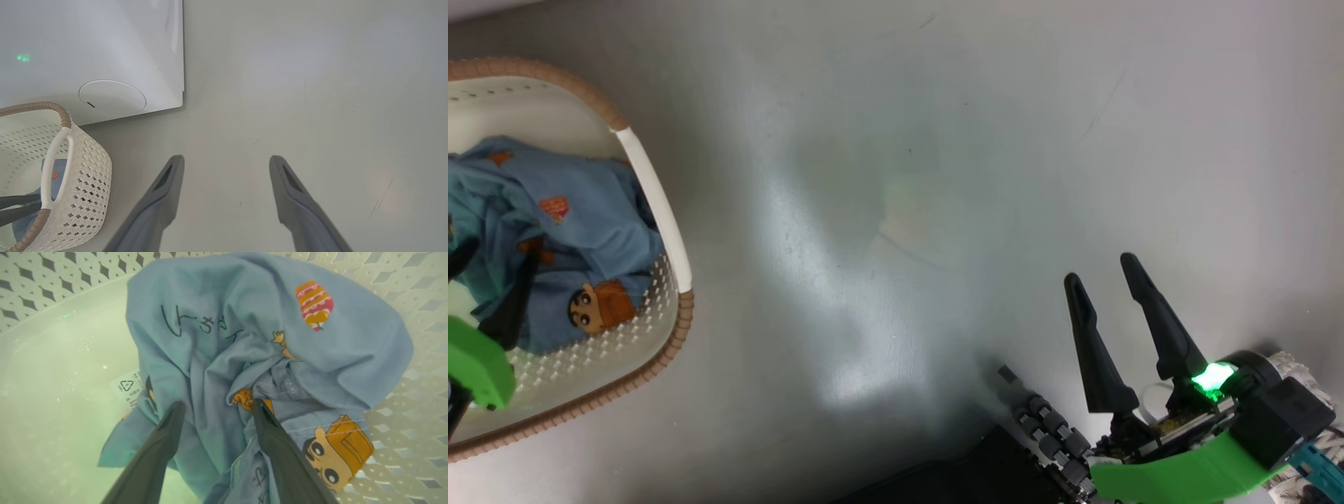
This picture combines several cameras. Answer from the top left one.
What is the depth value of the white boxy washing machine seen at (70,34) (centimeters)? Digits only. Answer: 26
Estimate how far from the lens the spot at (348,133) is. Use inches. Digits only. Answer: 14
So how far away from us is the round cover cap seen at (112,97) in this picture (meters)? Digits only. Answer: 0.38
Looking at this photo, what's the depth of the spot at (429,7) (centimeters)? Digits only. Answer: 45
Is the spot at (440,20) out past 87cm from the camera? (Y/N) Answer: N.
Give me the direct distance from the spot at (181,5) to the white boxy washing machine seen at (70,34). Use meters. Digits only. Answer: 0.40
